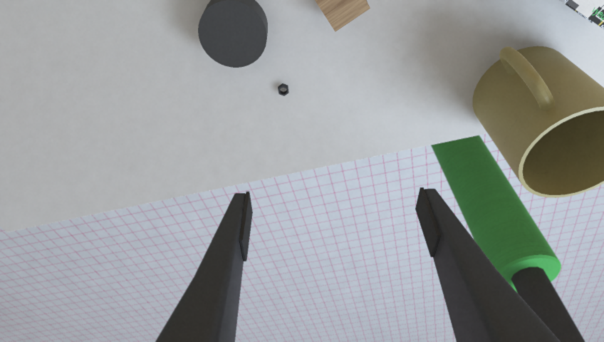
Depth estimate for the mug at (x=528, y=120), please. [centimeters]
29.9cm.
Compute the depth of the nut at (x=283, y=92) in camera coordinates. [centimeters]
36.9cm.
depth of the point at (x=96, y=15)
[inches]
12.6in.
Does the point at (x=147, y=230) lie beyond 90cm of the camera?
Yes.
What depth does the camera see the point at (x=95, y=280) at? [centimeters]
201.2cm.
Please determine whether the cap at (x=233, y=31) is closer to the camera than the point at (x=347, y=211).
Yes.
